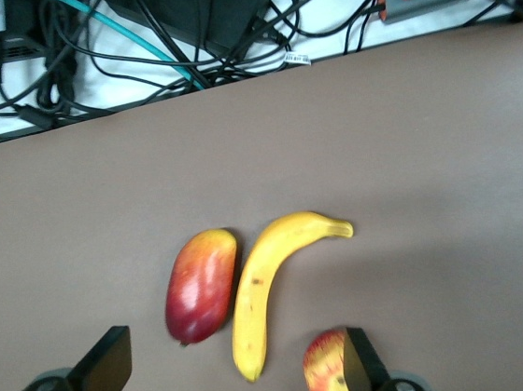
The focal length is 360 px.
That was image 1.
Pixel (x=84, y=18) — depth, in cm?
Approx. 45.0 cm.
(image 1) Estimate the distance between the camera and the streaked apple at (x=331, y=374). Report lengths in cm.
Approx. 31.3 cm.
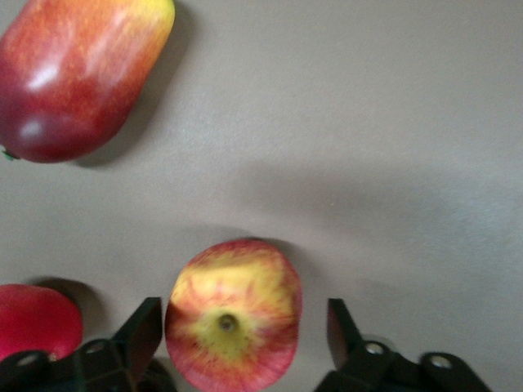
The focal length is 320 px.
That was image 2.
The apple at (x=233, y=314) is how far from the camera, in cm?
Approx. 13.8 cm.
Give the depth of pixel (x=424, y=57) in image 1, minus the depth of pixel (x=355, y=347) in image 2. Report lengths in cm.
28.4 cm.
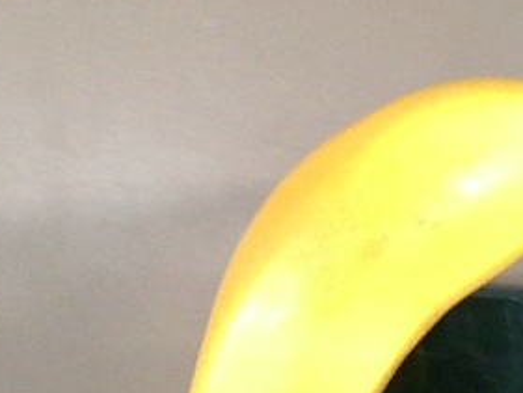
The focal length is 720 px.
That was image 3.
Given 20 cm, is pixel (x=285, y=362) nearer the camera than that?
Yes.
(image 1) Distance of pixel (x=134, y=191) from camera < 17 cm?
No.
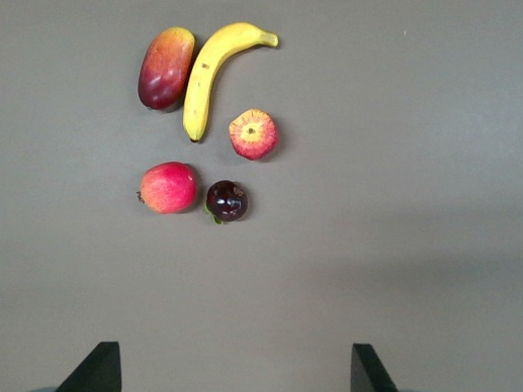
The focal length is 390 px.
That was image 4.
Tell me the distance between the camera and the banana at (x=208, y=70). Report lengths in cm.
Approx. 55.9 cm.
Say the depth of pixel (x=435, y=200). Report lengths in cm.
Approx. 57.7 cm.
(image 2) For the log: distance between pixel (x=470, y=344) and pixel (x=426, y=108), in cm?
Approx. 14.3 cm.
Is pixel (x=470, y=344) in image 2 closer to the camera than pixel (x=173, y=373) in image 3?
Yes.
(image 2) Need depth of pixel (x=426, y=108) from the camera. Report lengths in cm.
Approx. 17.8 cm.
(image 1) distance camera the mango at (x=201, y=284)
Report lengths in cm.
Approx. 34.6 cm.
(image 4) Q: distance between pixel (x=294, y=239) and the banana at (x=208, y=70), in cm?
Approx. 27.5 cm.
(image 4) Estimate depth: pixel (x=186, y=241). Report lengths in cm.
Approx. 61.2 cm.
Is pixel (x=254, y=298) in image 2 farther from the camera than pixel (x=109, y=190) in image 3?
No.
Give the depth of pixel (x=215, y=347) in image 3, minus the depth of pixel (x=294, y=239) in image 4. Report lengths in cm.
-46.7 cm.
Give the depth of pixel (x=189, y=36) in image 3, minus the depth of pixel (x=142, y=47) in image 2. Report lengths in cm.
23.1 cm.
